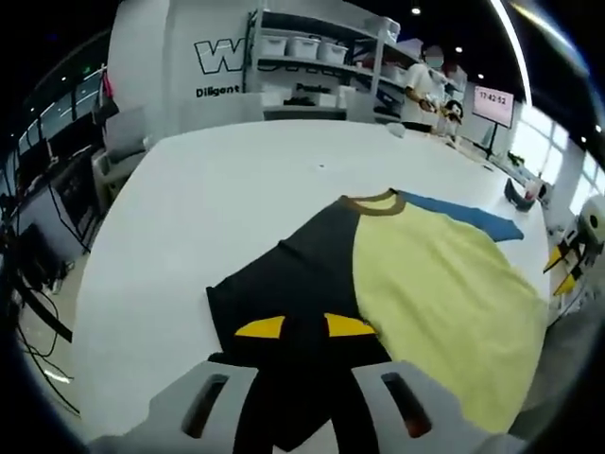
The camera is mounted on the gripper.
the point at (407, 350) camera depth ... 0.139 m
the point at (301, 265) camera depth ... 0.216 m
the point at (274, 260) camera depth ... 0.219 m
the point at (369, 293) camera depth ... 0.190 m
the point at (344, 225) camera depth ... 0.273 m
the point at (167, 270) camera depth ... 0.190 m
